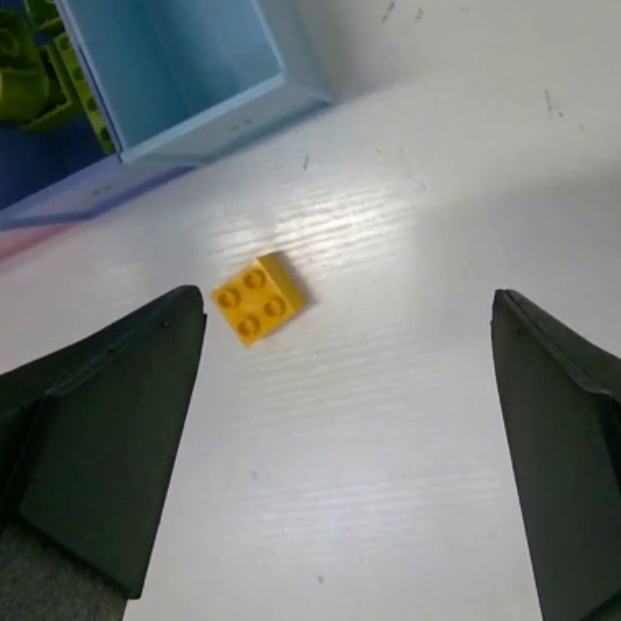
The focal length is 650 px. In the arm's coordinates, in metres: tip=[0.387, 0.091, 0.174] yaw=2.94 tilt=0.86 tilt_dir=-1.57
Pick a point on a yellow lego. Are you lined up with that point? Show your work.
Yellow lego: at (258, 301)
Going straight down, the gripper lands at: (438, 252)
Gap right in the picture ≈ -0.081 m
Gap up in the picture ≈ -0.023 m
Picture right, in the arm's axes = (cos(yaw), sin(yaw)) = (cos(2.94), sin(2.94)) = (-0.980, 0.200)
Picture up, in the arm's axes = (-sin(yaw), cos(yaw)) = (-0.200, -0.980)
Move = gap right × picture right + gap up × picture up = -0.081 × (-0.980, 0.200) + (-0.023) × (-0.200, -0.980) = (0.084, 0.006) m
New position = tip + move = (0.387, 0.091) + (0.084, 0.006) = (0.471, 0.097) m
Distance to move = √(0.084² + 0.006²) = 0.084 m
Lined up (within 0.02 m)? 0.084 ≥ 0.02, so no
